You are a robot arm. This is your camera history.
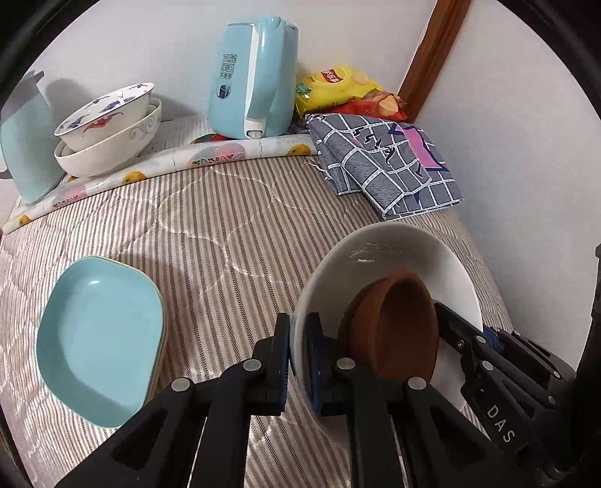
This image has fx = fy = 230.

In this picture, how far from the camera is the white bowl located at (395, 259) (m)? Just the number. 0.13
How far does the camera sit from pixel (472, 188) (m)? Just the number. 0.41
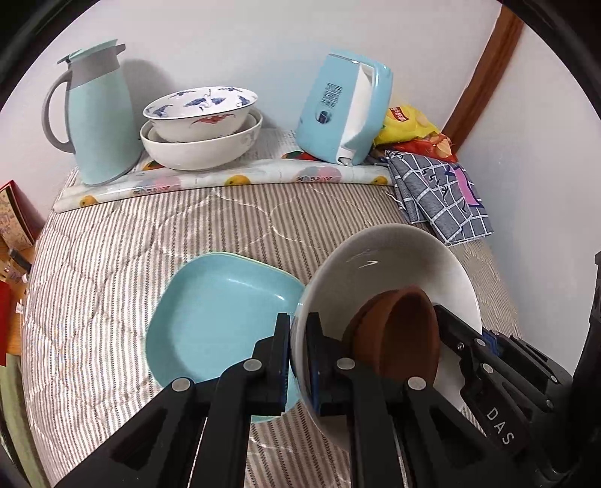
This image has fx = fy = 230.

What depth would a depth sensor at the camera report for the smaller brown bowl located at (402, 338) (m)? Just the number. 0.12
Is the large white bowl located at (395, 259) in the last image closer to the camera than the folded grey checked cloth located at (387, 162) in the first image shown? yes
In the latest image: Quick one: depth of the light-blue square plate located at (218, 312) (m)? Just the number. 0.21
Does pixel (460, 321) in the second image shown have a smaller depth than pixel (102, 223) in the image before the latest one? yes
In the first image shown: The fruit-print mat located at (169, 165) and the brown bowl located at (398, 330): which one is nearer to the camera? brown bowl
